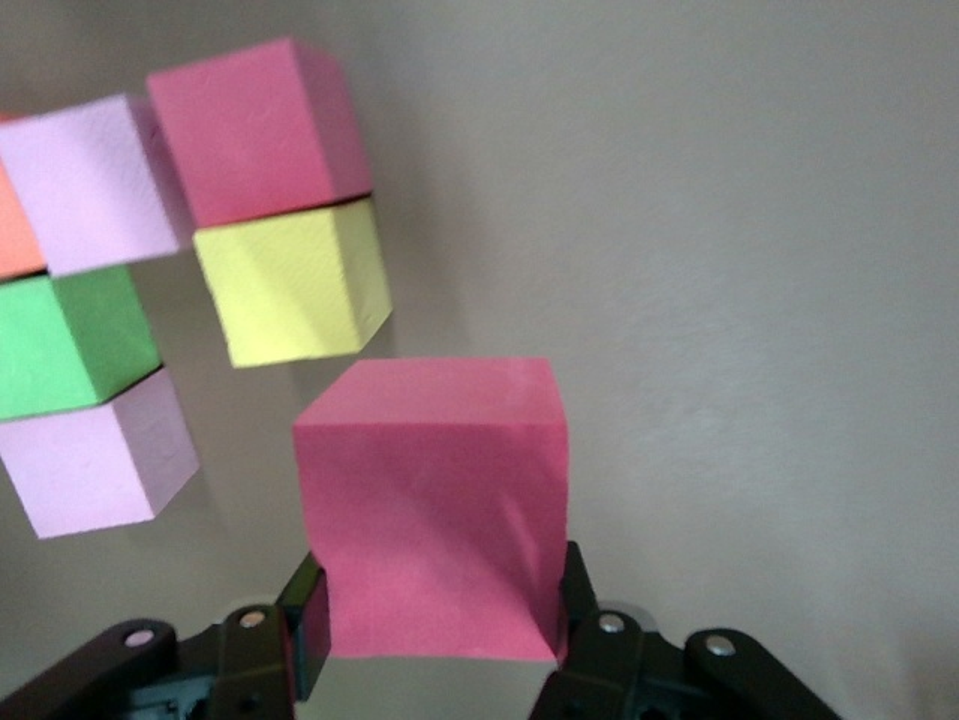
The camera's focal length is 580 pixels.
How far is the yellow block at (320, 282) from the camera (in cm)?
26.5
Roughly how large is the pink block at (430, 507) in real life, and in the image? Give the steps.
Actual size ≈ 8.2 cm
Edge pixels: (430, 359), (430, 654)
Size in the image = 654 - 359 = 295 px
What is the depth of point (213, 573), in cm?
37.0
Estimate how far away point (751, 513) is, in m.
0.329
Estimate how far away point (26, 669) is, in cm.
40.9
